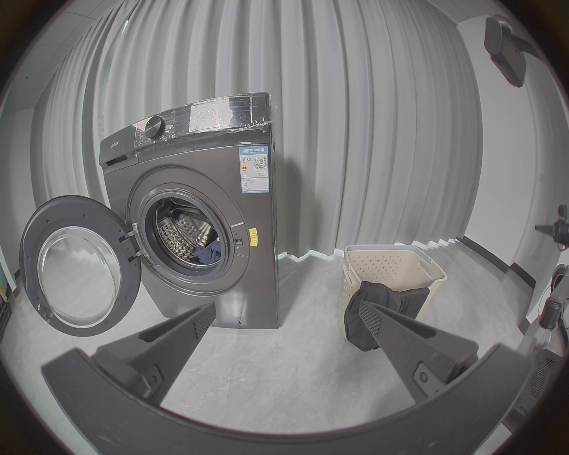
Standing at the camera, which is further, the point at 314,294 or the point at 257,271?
the point at 314,294

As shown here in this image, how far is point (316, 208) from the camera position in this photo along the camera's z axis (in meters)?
1.05

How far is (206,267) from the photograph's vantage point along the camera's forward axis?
1.762 ft

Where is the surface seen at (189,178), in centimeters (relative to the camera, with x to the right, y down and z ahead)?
(-24.9, -12.7, 35.2)

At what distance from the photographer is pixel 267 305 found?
53.3 cm

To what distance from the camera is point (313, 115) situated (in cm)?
78.3

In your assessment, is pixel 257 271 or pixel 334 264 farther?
pixel 334 264

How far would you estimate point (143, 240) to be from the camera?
41.4 centimetres

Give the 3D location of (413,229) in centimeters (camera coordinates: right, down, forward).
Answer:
(114.5, 2.1, 111.4)

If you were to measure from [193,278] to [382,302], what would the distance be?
24.28 inches

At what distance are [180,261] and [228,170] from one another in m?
0.43

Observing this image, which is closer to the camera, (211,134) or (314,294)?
(211,134)

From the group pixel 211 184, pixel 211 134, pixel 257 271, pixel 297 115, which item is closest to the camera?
pixel 211 134

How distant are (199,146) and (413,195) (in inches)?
57.23

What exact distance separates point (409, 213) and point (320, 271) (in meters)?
0.92

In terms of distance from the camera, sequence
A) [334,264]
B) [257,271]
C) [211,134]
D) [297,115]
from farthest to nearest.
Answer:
1. [334,264]
2. [297,115]
3. [257,271]
4. [211,134]

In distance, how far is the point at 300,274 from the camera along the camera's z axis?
0.99 meters

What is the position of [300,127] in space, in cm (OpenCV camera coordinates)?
(8.8, -56.2, 77.3)

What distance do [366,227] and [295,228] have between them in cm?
57.0

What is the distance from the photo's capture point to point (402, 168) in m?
0.92

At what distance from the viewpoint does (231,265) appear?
461mm

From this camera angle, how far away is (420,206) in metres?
1.03

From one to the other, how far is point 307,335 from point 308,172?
87.2 cm
